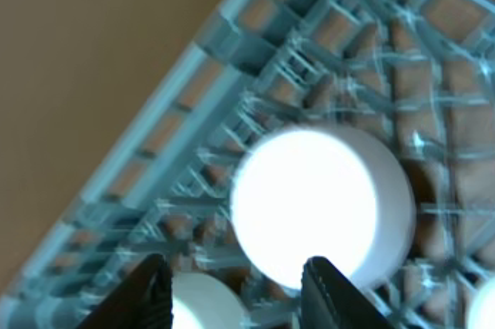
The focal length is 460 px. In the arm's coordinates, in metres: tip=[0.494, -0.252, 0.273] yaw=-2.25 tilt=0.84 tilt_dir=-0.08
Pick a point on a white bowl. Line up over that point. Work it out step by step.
White bowl: pixel (321, 195)
Where the gripper would land: (442, 239)
Gap right in the picture ≈ -0.053 m
Gap up in the picture ≈ 0.026 m
Picture right, in the arm's axes = (cos(yaw), sin(yaw)) = (cos(-2.25), sin(-2.25)) = (-0.628, -0.778)
Picture up, in the arm's axes = (-sin(yaw), cos(yaw)) = (0.778, -0.628)
Move = gap right × picture right + gap up × picture up = -0.053 × (-0.628, -0.778) + 0.026 × (0.778, -0.628) = (0.054, 0.025) m
Goal = tip + move = (0.494, -0.252) + (0.054, 0.025) = (0.548, -0.227) m
Length of the move = √(0.054² + 0.025²) = 0.060 m
Lined up before moving (within 0.02 m)? 0.060 ≥ 0.02, so no
